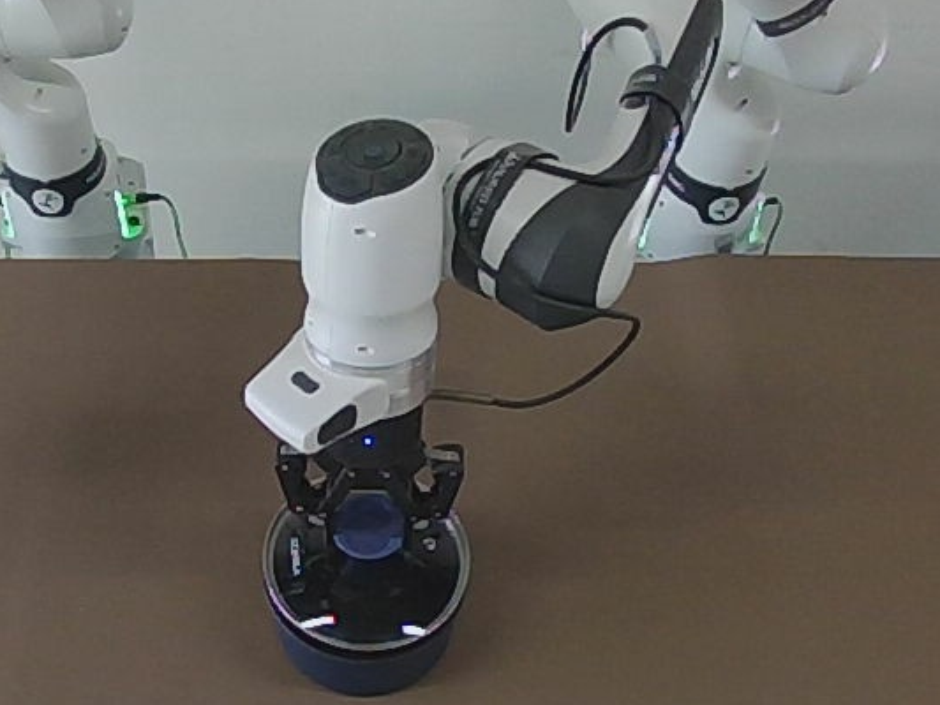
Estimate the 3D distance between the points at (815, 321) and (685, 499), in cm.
29.6
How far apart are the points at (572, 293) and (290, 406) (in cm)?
18.8
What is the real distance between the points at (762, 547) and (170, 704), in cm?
56.4
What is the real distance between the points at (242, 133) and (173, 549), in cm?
106.5
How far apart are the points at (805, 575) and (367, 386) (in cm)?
53.5
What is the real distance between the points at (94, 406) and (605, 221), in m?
0.642
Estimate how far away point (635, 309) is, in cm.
120.8
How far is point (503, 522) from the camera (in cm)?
104.0
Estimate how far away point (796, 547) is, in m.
1.017
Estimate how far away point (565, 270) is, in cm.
63.7
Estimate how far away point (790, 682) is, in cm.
94.0
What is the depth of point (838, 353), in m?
1.162
